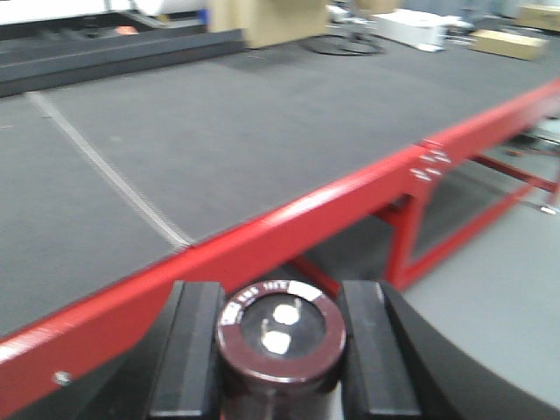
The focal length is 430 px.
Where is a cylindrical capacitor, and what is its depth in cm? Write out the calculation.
Pixel: (281, 332)
Endpoints: (220, 350), (342, 350)
Size in the image = 342 - 220 = 122 px
Real size ≈ 2.6 cm
Depth = focal length · real size / size in the image = 430 · 2.6 / 122 = 9.2 cm
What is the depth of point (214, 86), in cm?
125.4
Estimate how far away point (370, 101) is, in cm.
116.0
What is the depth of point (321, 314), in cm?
10.1
